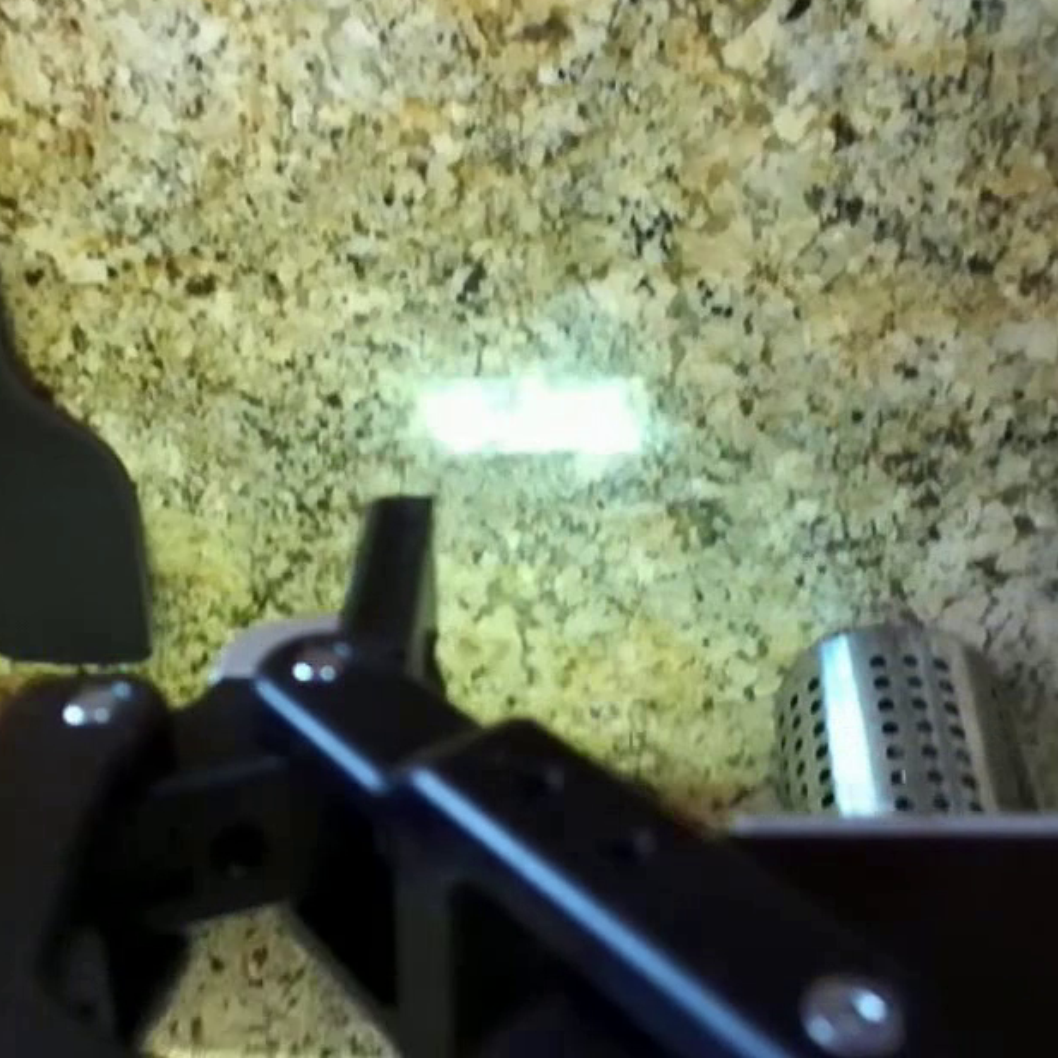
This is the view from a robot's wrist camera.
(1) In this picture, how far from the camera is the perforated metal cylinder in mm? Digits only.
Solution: 595
